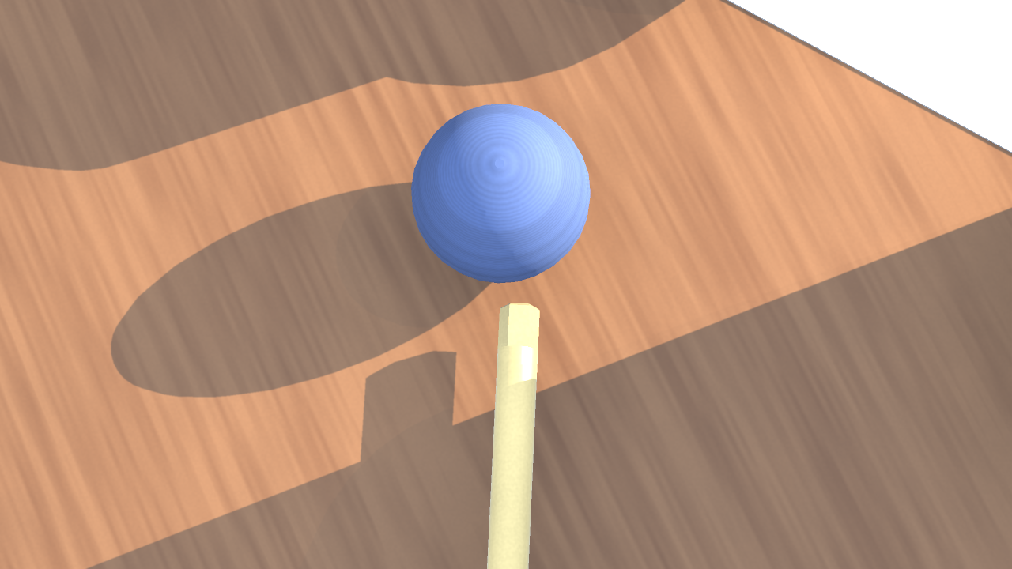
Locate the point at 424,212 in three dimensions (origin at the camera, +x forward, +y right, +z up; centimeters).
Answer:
(47.5, -1.8, 1.6)

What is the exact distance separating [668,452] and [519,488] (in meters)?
0.04

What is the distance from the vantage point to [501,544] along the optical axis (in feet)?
1.53

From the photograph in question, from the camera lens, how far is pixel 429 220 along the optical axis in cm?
47.4

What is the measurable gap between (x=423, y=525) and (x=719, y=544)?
0.07 metres

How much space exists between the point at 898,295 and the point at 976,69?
0.06 meters

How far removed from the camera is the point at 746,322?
49.6 cm

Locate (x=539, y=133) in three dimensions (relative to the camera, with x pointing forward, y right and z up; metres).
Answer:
(0.472, 0.007, 0.033)

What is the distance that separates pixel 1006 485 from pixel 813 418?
0.04 metres

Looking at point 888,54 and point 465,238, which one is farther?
point 888,54

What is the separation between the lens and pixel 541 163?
0.47 m

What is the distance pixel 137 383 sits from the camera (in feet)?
1.62

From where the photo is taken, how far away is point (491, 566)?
0.47m

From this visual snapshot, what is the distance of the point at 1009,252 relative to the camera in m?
0.50

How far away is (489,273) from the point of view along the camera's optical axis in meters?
0.48

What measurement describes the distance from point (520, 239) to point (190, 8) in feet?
0.36

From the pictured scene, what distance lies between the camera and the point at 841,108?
51.1 centimetres

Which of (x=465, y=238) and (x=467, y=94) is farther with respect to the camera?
(x=467, y=94)

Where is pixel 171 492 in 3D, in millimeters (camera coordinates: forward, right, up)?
(487, -75, -47)

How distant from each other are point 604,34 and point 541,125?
51 millimetres
